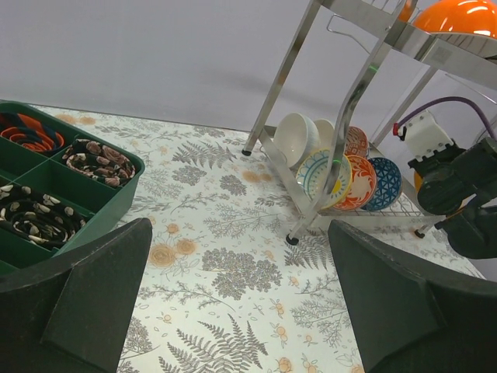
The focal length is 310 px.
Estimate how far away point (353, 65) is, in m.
0.81
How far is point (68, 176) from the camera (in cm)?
41.8
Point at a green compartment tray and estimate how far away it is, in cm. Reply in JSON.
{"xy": [102, 217], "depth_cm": 38.0}
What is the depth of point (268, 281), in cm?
47.4
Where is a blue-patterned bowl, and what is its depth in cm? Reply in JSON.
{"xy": [389, 176], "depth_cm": 60.7}
